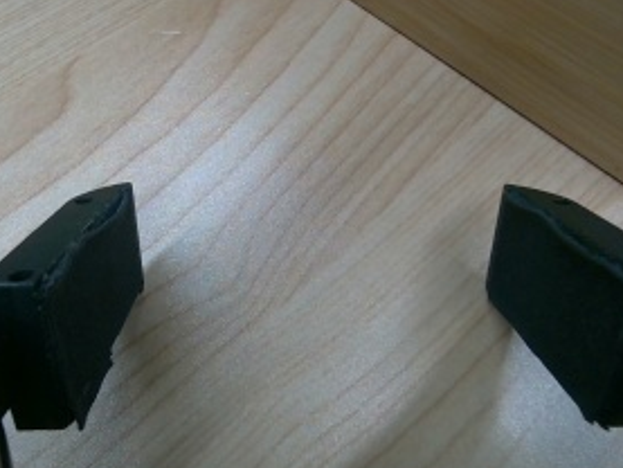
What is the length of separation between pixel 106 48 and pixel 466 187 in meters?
0.098

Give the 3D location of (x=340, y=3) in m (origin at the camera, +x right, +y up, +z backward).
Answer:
(0.008, 0.065, -0.137)

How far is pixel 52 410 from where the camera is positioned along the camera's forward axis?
66mm

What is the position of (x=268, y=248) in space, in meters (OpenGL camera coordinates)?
(-0.009, -0.003, -0.105)

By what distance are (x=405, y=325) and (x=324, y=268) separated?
0.066 feet

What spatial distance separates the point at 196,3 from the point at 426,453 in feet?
0.410

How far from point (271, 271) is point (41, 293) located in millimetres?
50

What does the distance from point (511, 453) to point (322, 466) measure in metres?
0.035

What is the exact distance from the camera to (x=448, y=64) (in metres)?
0.129

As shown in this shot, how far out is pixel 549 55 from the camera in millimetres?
108

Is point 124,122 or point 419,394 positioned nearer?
point 419,394

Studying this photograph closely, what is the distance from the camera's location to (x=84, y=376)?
2.78 inches

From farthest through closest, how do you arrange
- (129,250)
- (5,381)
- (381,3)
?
(381,3)
(129,250)
(5,381)

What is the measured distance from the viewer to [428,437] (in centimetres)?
9.2

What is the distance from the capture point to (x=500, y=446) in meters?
0.092

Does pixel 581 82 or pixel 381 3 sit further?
pixel 381 3

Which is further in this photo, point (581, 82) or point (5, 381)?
point (581, 82)

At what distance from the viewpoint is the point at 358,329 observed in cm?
9.9

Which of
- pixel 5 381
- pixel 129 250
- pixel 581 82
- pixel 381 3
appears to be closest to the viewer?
pixel 5 381

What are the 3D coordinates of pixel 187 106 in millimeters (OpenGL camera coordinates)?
(-31, 32, -119)

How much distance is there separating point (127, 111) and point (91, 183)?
21 millimetres

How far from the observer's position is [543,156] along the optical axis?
0.120 m

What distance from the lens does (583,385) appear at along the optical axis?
73 millimetres
